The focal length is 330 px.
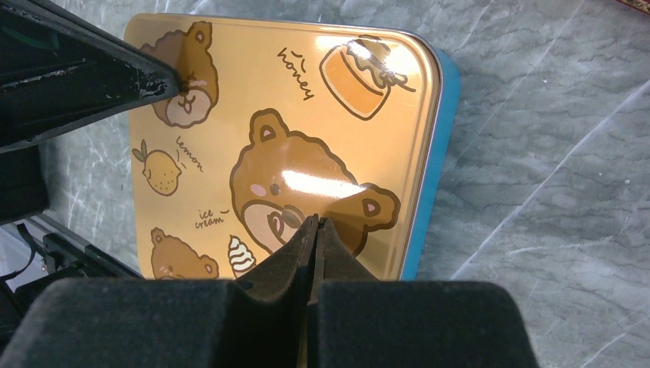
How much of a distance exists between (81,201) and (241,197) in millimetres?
331

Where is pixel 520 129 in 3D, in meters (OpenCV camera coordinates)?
(0.095, -0.026, 0.165)

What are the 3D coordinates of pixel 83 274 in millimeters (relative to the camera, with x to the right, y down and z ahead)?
(-296, 111, 394)

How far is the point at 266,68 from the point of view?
0.488ft

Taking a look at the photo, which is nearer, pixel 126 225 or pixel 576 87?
pixel 576 87

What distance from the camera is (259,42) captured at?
0.484 feet

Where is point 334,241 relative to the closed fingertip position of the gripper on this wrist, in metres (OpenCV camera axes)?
(0.007, 0.001, -0.040)

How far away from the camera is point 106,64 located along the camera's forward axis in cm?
14.8

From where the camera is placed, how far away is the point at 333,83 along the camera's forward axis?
13.5cm

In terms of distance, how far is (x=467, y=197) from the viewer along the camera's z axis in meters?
0.184

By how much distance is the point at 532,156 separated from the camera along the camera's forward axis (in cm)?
16.5

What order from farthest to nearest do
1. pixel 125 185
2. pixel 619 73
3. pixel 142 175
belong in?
pixel 125 185
pixel 142 175
pixel 619 73

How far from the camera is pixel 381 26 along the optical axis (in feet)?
0.606

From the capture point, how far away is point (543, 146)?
16.2 centimetres

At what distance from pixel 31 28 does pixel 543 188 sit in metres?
0.236

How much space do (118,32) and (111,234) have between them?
218 mm

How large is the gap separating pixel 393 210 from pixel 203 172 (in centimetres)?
10.9

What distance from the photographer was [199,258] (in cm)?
20.3

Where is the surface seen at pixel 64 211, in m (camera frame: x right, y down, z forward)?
(-0.341, 0.038, 0.420)

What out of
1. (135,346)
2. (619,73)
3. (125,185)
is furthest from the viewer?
(125,185)

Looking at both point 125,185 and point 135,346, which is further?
point 125,185

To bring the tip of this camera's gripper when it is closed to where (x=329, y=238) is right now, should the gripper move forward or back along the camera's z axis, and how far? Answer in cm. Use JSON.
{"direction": "back", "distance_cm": 3.6}

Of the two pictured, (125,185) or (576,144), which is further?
(125,185)

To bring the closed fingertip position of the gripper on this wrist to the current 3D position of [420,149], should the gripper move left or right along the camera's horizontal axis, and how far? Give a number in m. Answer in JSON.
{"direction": "right", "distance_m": 0.040}

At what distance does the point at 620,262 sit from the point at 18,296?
0.517m

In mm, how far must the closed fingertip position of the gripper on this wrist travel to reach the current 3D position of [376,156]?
41

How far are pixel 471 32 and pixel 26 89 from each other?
0.202 metres
